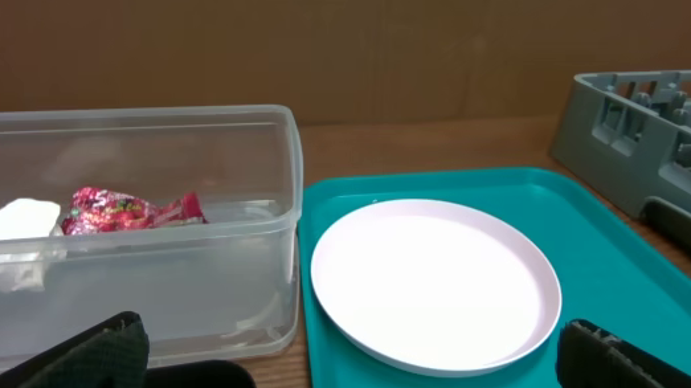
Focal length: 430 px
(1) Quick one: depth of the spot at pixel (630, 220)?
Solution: around 17.2in
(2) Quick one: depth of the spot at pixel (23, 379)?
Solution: around 2.5in
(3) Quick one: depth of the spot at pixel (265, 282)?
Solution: around 10.6in
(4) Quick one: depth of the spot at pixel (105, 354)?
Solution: around 3.2in
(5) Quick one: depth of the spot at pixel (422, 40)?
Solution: around 22.9in
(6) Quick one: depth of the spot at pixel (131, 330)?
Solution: around 3.6in
